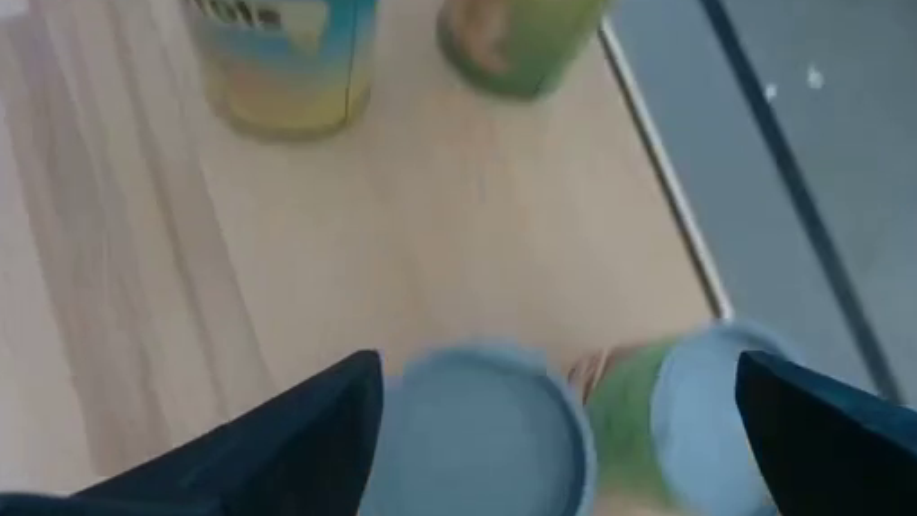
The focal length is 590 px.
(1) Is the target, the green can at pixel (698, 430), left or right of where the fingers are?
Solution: Right.
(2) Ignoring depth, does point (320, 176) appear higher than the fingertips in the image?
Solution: Yes.
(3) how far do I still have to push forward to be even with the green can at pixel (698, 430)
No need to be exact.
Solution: 0.06 m.
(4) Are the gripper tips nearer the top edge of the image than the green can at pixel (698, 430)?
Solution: Yes.
